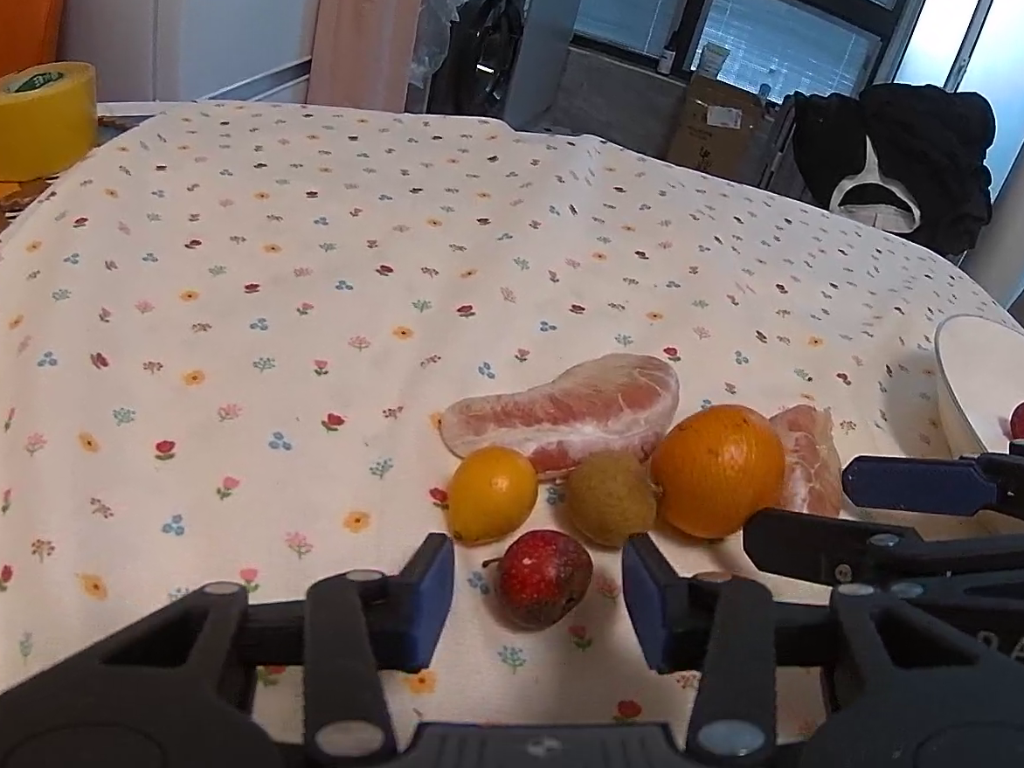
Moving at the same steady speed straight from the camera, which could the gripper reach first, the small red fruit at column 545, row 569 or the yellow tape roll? the small red fruit
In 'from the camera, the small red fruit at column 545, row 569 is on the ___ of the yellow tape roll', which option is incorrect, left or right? left
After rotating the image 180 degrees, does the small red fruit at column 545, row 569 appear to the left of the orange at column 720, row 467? no
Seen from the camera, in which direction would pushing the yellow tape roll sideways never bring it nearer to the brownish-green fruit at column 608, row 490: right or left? left
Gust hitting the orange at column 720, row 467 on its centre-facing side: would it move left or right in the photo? right
